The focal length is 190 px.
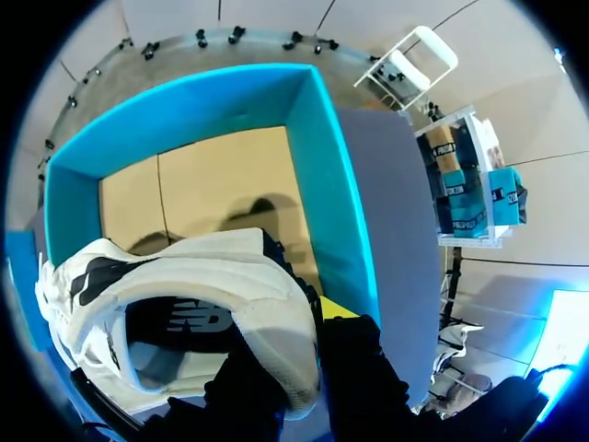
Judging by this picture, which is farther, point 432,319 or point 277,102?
point 432,319

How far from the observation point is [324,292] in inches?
11.46

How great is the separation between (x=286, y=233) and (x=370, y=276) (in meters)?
0.15

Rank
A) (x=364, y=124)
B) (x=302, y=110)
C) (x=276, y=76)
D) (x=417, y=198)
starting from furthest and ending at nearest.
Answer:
(x=417, y=198)
(x=364, y=124)
(x=302, y=110)
(x=276, y=76)

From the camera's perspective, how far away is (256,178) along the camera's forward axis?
0.885ft

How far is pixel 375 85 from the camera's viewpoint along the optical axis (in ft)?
4.36

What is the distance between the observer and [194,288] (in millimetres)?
70

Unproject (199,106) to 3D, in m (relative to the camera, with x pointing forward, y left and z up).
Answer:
(0.164, 0.123, 0.137)

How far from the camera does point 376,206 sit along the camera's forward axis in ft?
1.12

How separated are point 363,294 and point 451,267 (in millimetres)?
2000

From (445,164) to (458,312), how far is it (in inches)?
56.00

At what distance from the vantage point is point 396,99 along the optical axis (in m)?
1.21

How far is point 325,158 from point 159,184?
0.24m

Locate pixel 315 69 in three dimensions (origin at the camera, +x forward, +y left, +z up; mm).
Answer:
(156, -8, 166)

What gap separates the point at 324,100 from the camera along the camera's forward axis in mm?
159

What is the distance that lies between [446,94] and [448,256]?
1.70 metres

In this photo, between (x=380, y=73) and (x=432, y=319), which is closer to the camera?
(x=432, y=319)

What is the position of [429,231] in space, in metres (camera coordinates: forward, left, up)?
(0.388, -0.284, -0.011)

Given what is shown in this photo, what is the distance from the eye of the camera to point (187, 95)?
13.7 cm

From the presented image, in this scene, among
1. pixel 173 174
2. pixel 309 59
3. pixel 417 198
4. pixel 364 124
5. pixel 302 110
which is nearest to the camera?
pixel 302 110

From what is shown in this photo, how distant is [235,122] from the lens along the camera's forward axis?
231 mm

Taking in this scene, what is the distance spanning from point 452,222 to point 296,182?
119.6 cm

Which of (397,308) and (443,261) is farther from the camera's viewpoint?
(443,261)
